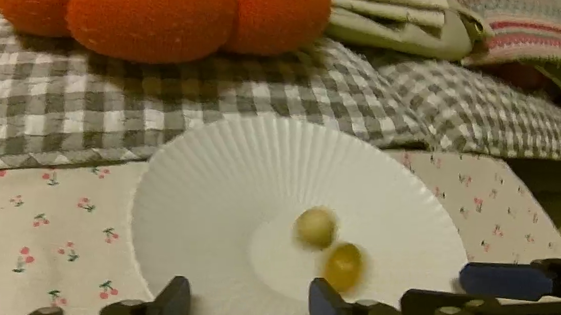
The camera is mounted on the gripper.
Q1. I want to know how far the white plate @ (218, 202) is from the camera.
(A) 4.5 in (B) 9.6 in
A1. (B)

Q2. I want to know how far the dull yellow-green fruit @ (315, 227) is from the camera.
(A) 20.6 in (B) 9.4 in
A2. (B)

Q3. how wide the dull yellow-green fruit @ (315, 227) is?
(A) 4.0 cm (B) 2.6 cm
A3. (B)

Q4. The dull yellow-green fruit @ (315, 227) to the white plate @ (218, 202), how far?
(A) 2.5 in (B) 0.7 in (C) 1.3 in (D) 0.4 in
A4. (A)

